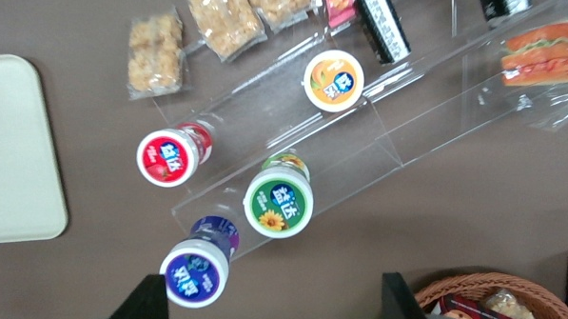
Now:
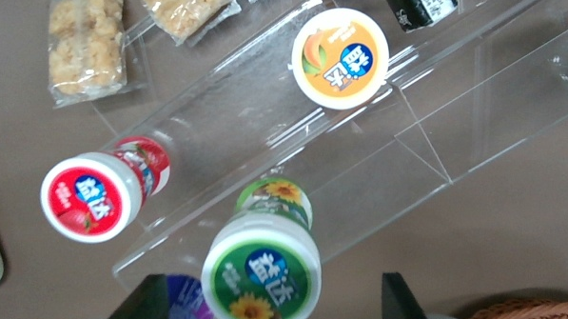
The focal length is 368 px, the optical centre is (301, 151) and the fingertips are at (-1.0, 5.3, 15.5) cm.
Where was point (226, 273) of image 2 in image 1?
[259, 197]
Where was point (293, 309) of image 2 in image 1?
[295, 222]
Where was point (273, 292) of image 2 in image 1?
[285, 210]
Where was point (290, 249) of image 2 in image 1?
[297, 186]
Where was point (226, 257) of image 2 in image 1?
[260, 187]
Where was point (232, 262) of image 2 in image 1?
[263, 190]
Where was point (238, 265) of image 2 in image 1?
[266, 192]
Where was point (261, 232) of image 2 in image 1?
[281, 174]
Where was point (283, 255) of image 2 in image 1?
[292, 188]
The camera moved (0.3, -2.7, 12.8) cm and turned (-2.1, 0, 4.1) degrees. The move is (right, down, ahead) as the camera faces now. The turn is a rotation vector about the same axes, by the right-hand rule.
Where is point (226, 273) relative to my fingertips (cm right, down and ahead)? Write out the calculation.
Same point in image 1: (259, 197)
Lens distortion: small
With the camera's turn undone = (259, 197) rotated by (2.1, 0, -4.1) degrees = (262, 186)
Disparity in y = 186 - 273 = -87 px
Pixels from centre = 186 - 151 = 35 px
Depth = (focal length * move down - pixels from centre * move ahead) / disparity = (368 * (-2.7) - 35 * 12.8) / (-87) = (-993.6 - 448) / (-87) = -1441.6 / (-87) = 16.6 cm
Right of the camera = (x - centre x) * depth / focal length = (226 - 301) * 16.6 / 368 = -3.4 cm
Down from the camera = (y - centre y) * depth / focal length = (273 - 151) * 16.6 / 368 = 5.5 cm
Offset = (right, down, depth) - fingertips = (-3.4, 5.5, 16.6) - (-1.0, 5.3, 15.5) = (-2.4, 0.2, 1.1) cm
Would closing now pinch that exact spot? maybe
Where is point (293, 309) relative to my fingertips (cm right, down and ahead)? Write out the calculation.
Same point in image 1: (295, 222)
Lens distortion: small
With the camera's turn undone = (295, 222) rotated by (2.1, 0, -4.1) degrees = (300, 208)
Disparity in y = 208 - 309 = -101 px
Pixels from centre = 208 - 151 = 57 px
Depth = (focal length * move down - pixels from centre * move ahead) / disparity = (368 * (-2.7) - 57 * 12.8) / (-101) = (-993.6 - 729.6) / (-101) = -1723.2 / (-101) = 17.1 cm
Right of the camera = (x - centre x) * depth / focal length = (293 - 301) * 17.1 / 368 = -0.4 cm
Down from the camera = (y - centre y) * depth / focal length = (309 - 151) * 17.1 / 368 = 7.3 cm
Offset = (right, down, depth) - fingertips = (-0.4, 7.3, 17.1) - (-1.0, 5.3, 15.5) = (0.6, 2.0, 1.6) cm
Would closing now pinch that exact spot? no
